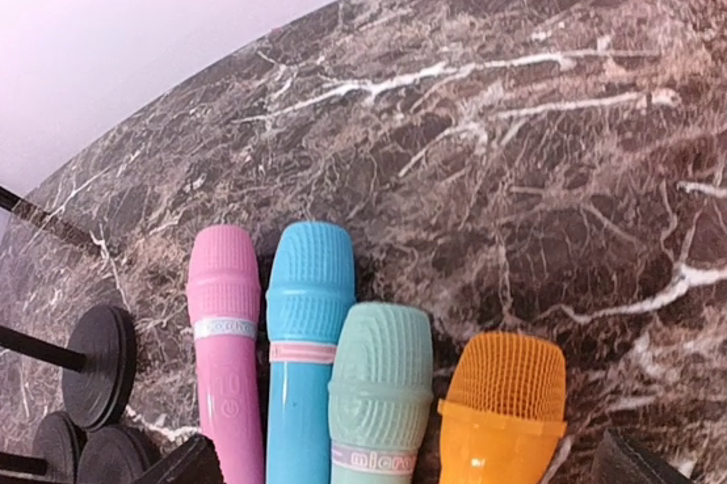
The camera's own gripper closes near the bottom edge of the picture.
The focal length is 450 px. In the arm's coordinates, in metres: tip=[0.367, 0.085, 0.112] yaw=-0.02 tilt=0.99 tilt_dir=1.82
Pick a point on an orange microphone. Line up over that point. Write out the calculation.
Orange microphone: at (503, 408)
Going straight down, the gripper lands at: (471, 462)
Error right in the image: about 0.012 m
Error up in the image: about 0.017 m
Image right, in the arm's axes = (cos(yaw), sin(yaw)) = (cos(-0.02), sin(-0.02)) = (1.000, -0.020)
Image up, in the arm's axes = (-sin(yaw), cos(yaw)) = (0.020, 1.000)
Move = error right * image right + error up * image up = 0.012 * (1.000, -0.020) + 0.017 * (0.020, 1.000) = (0.012, 0.017) m
Goal = tip + move = (0.367, 0.085) + (0.012, 0.017) = (0.379, 0.102) m
Distance to move = sqrt(0.012^2 + 0.017^2) = 0.021 m
Already lined up (within 0.02 m)? 0.021 >= 0.02, so no
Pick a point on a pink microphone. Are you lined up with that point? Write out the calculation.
Pink microphone: at (223, 286)
Going straight down, the gripper lands at: (471, 462)
Error right in the image: about -0.136 m
Error up in the image: about 0.088 m
Image right, in the arm's axes = (cos(yaw), sin(yaw)) = (cos(-0.02), sin(-0.02)) = (1.000, -0.020)
Image up, in the arm's axes = (-sin(yaw), cos(yaw)) = (0.020, 1.000)
Move = error right * image right + error up * image up = -0.136 * (1.000, -0.020) + 0.088 * (0.020, 1.000) = (-0.134, 0.091) m
Goal = tip + move = (0.367, 0.085) + (-0.134, 0.091) = (0.233, 0.176) m
Distance to move = sqrt((-0.134)^2 + 0.091^2) = 0.162 m
Lined up (within 0.02 m)? 0.162 >= 0.02, so no
